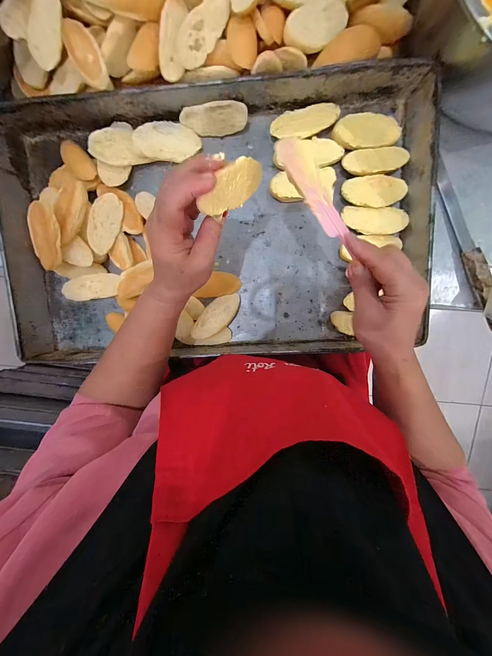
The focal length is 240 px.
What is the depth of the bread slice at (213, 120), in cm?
34.8
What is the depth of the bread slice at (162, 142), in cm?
35.6
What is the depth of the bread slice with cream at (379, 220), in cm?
36.4
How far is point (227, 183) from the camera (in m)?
0.220
